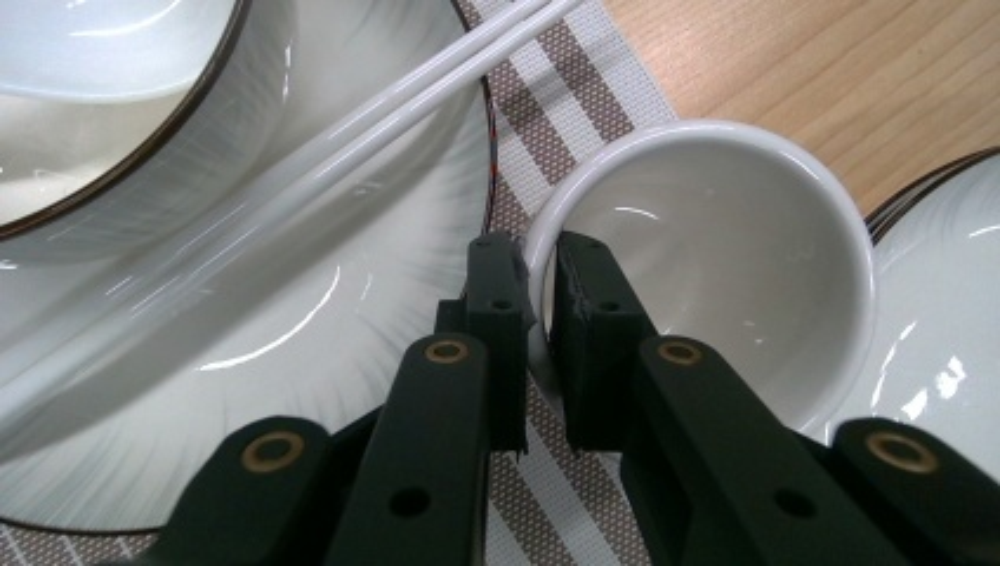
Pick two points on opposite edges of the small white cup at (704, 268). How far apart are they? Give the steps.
True span ≈ 7.2 cm
Opposite edges: (524, 248), (873, 288)
Span in the image = √((873 − 524)² + (288 − 248)²) = 351 px
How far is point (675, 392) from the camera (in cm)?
6.5
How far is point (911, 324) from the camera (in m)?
0.15
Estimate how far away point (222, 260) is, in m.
0.12
